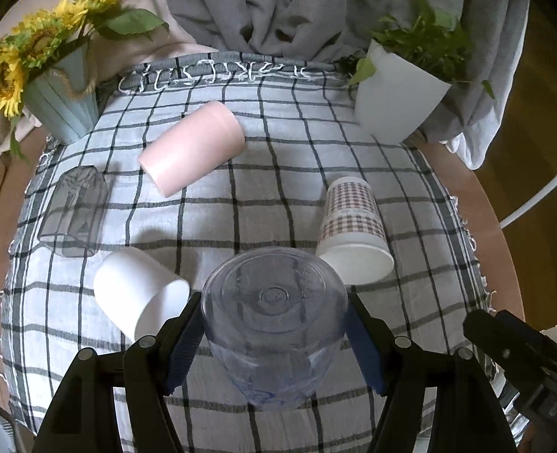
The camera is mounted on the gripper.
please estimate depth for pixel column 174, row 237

It's roughly 22.1 centimeters from the lens.

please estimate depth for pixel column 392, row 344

It's roughly 6.9 centimeters from the lens.

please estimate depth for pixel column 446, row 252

It's roughly 26.2 centimeters from the lens.

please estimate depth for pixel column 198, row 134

It's roughly 21.3 centimeters from the lens.

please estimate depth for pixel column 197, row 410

It's roughly 14.8 centimeters from the lens.

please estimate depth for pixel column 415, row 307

It's roughly 22.1 centimeters from the lens.

